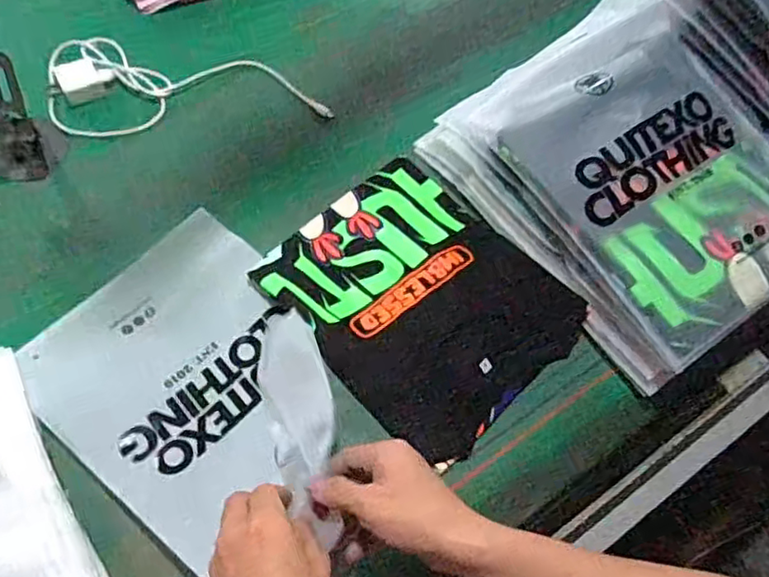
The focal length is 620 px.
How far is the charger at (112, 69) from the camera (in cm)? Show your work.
Opposite edges: (45, 105), (329, 107)
Actual span ≈ 32.1 cm
Span in the image = √((329 − 45)² + (107 − 105)²) = 284 px
Depth = focal length × actual span / span in the image = 620 × 32.1 / 284 = 70.1 cm
